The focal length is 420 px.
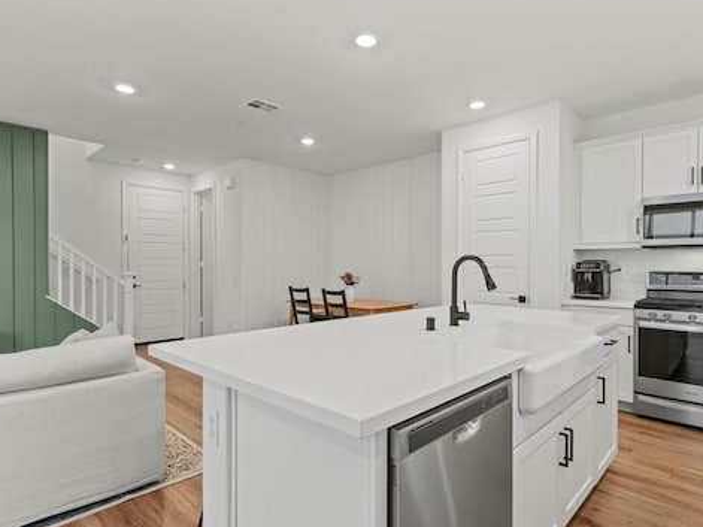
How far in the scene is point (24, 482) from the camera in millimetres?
2022

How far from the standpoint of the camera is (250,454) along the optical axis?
1205 millimetres

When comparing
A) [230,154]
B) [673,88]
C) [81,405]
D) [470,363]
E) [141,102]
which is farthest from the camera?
[230,154]

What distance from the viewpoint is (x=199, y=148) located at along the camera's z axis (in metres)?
5.47

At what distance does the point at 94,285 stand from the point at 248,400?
16.2 ft

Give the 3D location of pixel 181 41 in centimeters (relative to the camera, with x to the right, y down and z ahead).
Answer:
(-109, -144, 286)

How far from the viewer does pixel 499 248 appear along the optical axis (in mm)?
3988

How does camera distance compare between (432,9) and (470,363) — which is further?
(432,9)

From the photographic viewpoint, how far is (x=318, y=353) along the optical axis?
1.42m

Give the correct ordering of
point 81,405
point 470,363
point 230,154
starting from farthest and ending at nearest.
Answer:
point 230,154 → point 81,405 → point 470,363

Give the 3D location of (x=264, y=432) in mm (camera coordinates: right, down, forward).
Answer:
(-230, 456, 1149)

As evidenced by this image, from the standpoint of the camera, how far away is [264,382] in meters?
1.06

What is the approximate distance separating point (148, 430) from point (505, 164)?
3.56 metres

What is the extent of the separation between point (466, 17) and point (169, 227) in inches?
229

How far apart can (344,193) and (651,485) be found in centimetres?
537

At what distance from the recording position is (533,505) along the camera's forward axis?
1437mm

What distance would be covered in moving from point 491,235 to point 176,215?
5.16 m

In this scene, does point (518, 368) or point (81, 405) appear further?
point (81, 405)

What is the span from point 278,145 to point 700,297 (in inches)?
180

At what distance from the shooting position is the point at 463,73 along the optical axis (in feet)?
10.4

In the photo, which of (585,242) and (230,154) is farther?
(230,154)

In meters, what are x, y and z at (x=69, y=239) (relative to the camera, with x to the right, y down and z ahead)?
(-3.86, -0.32, 6.13)

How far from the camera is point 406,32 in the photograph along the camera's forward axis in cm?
263
